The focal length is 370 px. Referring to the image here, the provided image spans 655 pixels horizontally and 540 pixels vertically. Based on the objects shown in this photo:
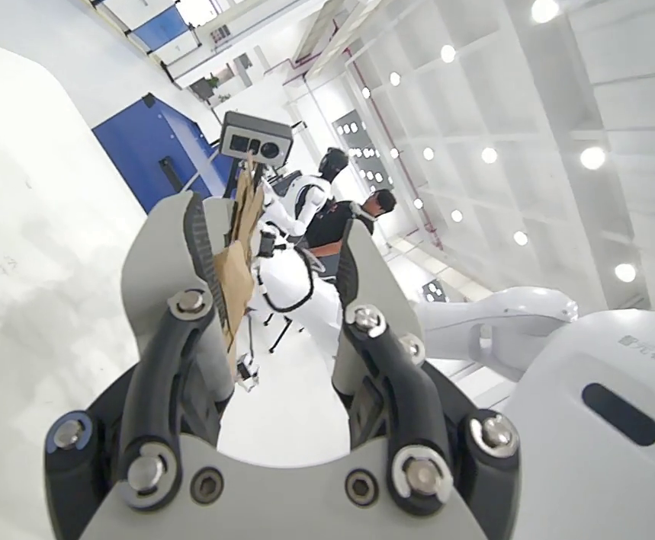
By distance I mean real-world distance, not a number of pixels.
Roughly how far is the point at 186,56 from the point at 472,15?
4.41 m

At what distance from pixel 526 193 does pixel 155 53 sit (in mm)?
6391

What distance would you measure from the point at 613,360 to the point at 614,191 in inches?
208.35

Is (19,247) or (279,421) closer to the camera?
(19,247)

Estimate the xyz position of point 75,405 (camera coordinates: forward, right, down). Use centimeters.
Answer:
(31.5, -22.9, 12.6)

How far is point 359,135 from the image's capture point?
7756 millimetres

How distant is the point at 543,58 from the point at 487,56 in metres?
0.80

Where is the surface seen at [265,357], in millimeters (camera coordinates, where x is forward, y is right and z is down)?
(3729, -623, 881)

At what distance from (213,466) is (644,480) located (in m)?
0.36

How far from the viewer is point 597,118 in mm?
4187

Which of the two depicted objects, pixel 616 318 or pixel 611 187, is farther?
pixel 611 187

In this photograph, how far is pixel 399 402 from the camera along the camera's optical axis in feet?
0.25

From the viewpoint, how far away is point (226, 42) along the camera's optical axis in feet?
17.75

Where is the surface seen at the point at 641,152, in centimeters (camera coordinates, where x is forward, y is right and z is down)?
(384.7, 322.7, -119.9)

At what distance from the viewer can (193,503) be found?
0.06m

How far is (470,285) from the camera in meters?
8.09

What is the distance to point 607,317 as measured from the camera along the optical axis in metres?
0.40

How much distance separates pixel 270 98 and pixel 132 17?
3.21 m

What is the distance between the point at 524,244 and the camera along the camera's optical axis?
20.970 feet

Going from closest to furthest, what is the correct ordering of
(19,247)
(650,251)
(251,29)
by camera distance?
1. (19,247)
2. (650,251)
3. (251,29)

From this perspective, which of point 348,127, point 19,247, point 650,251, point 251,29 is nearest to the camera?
point 19,247

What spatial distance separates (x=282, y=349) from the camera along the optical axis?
4373 millimetres

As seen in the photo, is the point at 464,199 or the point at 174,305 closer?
the point at 174,305
